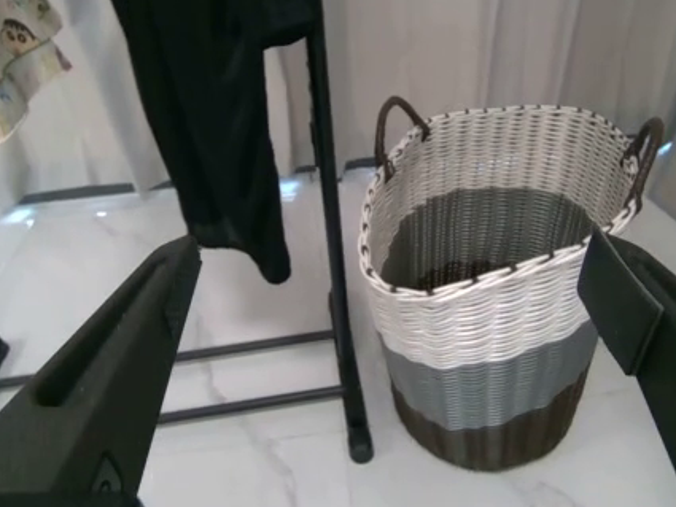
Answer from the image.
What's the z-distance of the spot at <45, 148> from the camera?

1496 millimeters

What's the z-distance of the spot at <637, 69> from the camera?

1573 millimeters

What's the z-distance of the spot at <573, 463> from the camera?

828 millimeters

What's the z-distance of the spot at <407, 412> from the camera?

818 millimeters

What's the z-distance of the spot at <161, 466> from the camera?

846 millimeters

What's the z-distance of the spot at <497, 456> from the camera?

787 millimeters

